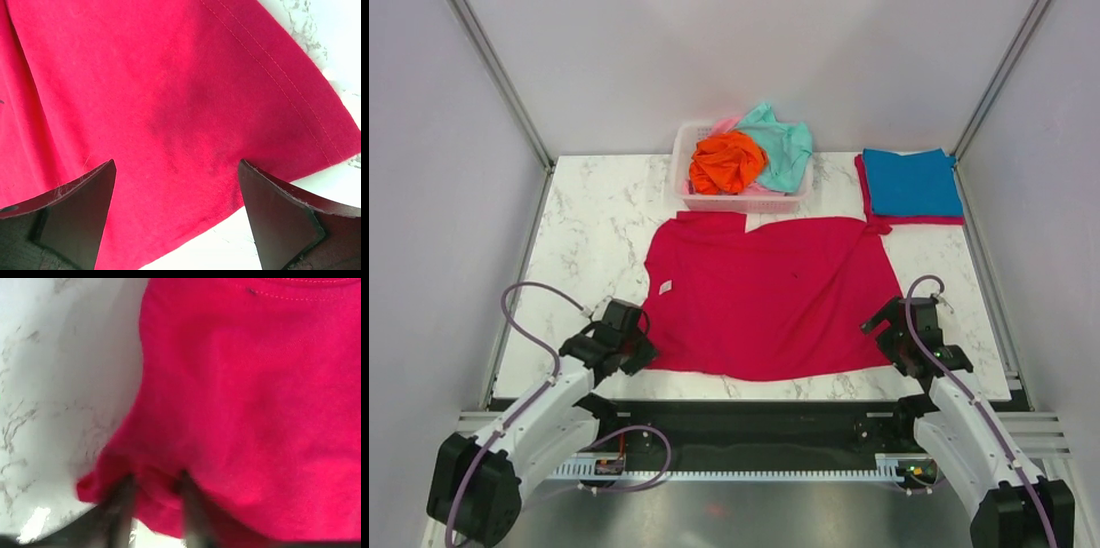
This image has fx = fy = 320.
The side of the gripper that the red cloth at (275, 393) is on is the right.
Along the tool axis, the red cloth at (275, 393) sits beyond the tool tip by 2.6 cm.
